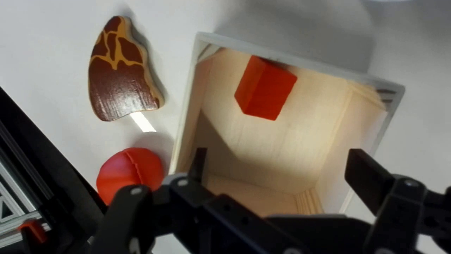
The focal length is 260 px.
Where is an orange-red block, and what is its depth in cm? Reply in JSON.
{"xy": [266, 88], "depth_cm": 19.2}
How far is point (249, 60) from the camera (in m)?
0.214
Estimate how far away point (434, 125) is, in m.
0.223
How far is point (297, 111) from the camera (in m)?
0.229
